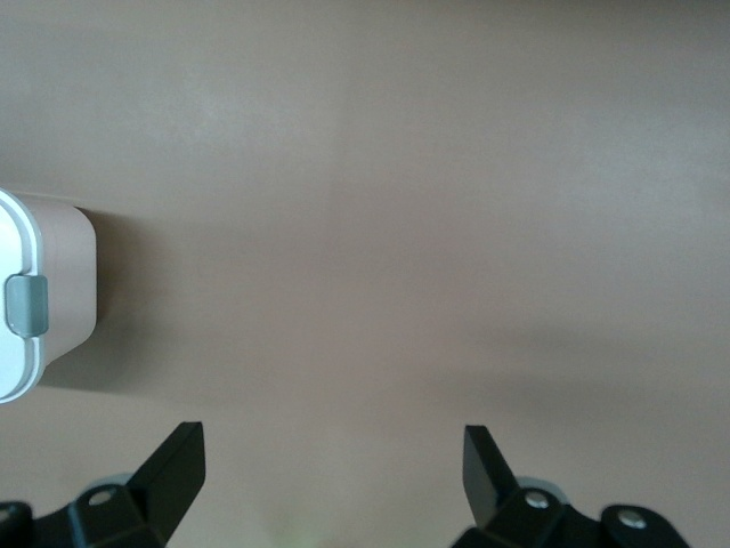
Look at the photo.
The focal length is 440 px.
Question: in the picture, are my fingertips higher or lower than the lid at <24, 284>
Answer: The fingertips are lower in the picture.

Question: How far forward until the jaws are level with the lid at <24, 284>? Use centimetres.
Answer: The lid at <24, 284> is 29 centimetres ahead.

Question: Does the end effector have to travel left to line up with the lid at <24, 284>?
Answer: Yes

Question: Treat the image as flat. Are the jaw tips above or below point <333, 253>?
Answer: In the image, the jaw tips are below point <333, 253>.

